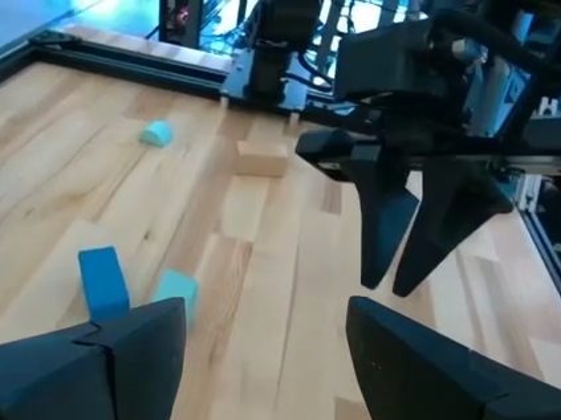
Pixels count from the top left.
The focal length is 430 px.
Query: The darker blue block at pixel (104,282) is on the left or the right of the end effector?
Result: Left.
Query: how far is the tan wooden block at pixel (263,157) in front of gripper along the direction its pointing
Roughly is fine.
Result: Approximately 42 centimeters.
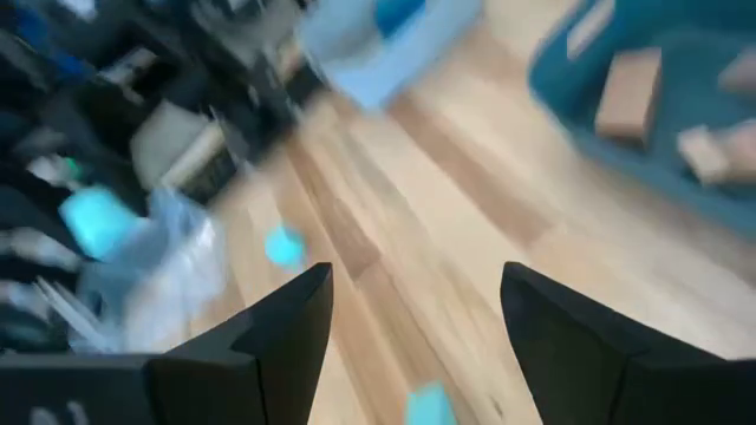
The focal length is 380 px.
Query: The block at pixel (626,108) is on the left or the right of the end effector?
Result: Right.
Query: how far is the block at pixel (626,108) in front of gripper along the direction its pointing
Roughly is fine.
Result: Approximately 17 centimeters.
